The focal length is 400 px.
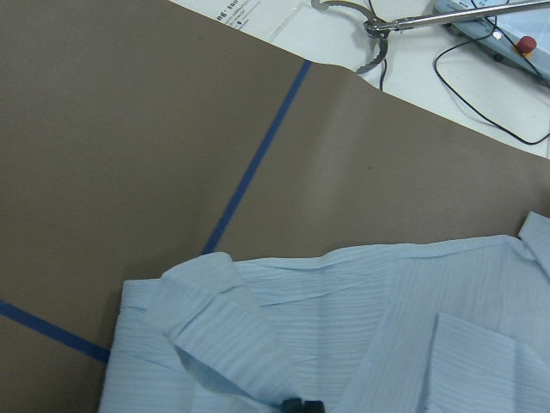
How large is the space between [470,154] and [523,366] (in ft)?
0.79

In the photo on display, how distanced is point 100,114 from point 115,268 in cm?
17.3

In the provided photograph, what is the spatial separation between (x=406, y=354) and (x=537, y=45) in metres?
0.64

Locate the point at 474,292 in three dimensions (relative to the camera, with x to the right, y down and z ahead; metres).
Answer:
(0.204, 0.085, 0.409)

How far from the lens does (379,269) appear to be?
1.313 feet

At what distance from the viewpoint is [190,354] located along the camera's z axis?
7.98 inches

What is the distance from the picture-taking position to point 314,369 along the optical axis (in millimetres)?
352

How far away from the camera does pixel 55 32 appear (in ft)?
1.52

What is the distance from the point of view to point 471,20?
70.1 cm

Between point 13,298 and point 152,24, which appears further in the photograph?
point 152,24

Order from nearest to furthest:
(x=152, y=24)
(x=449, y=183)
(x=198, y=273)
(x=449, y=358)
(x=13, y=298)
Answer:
(x=198, y=273) → (x=13, y=298) → (x=449, y=358) → (x=449, y=183) → (x=152, y=24)

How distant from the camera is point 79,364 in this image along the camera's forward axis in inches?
12.76

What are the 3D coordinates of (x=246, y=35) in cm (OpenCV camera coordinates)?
(-3.7, -21.9, 50.7)

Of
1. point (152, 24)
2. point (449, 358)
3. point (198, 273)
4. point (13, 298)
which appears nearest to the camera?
point (198, 273)

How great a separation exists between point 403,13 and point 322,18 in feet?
0.55

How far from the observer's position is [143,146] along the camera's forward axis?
0.42 meters

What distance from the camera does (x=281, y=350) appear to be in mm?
185

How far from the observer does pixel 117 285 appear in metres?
0.36

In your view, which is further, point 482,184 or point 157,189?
point 482,184

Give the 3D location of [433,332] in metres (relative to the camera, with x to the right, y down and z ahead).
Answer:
(0.152, 0.118, 0.383)

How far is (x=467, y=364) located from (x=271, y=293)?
197mm

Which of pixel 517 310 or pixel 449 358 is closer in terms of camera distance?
pixel 449 358

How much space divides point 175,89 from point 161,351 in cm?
28.3
